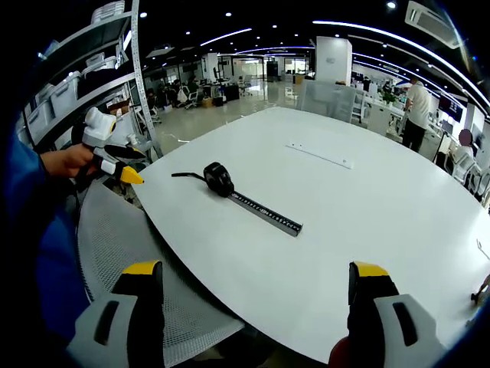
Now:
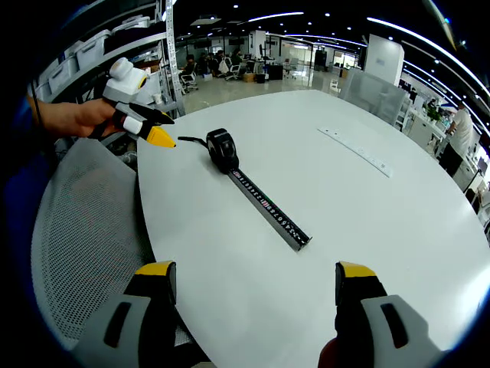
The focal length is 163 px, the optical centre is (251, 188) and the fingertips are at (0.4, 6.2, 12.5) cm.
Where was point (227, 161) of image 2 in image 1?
[225, 187]
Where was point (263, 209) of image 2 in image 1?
[264, 216]
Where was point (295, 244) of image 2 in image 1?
[293, 232]
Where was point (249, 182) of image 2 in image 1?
[247, 198]
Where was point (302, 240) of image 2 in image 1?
[297, 228]
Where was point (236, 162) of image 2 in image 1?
[232, 187]
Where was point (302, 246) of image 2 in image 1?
[298, 232]
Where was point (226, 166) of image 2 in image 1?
[225, 191]
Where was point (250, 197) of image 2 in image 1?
[251, 209]
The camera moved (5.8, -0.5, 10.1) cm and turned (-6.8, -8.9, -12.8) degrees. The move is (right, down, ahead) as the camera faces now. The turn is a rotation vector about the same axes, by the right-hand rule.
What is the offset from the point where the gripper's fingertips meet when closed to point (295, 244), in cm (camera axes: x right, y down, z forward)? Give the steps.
Match in image 1: (293, 232)
Lens distortion: small
With the camera's turn undone = (293, 232) rotated by (6.8, 8.9, 12.8) degrees = (310, 225)
Disparity in y = 225 − 244 = -19 px
Pixels from centre = 225 − 188 = 37 px
Depth = (focal length × move down − pixels from centre × move ahead) ÷ disparity = (163 × (-0.5) − 37 × 10.1) ÷ (-19) = (-81.5 − 373.7) ÷ (-19) = -455.2 ÷ (-19) = 24.0 cm
Right of the camera ≈ 6.9 cm
Down from the camera ≈ 9.0 cm
Offset = (right, down, depth) − fingertips = (6.9, 9.0, 24.0) − (0.4, 6.2, 12.5) = (6.5, 2.8, 11.5) cm
Between the fingers? no
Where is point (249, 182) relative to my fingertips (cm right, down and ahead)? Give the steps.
Match in image 1: (247, 198)
Lens distortion: small
With the camera's turn undone = (247, 198) rotated by (6.8, 8.9, 12.8) degrees = (272, 180)
Disparity in x = 272 − 249 = 23 px
Pixels from centre = 272 − 251 = 21 px
Depth = (focal length × move right − pixels from centre × move ahead) ÷ disparity = (163 × 5.8 − 21 × 10.1) ÷ 23 = (945.4 − 212.1) ÷ 23 = 733.3 ÷ 23 = 31.9 cm
Right of the camera = (x − centre x) × depth ÷ focal length = (249 − 251) × 31.9 ÷ 163 = -0.4 cm
Down from the camera = (y − centre y) × depth ÷ focal length = (182 − 188) × 31.9 ÷ 163 = -1.2 cm
Offset = (right, down, depth) − fingertips = (-0.4, -1.2, 31.9) − (0.4, 6.2, 12.5) = (-0.8, -7.4, 19.4) cm
Between the fingers? no
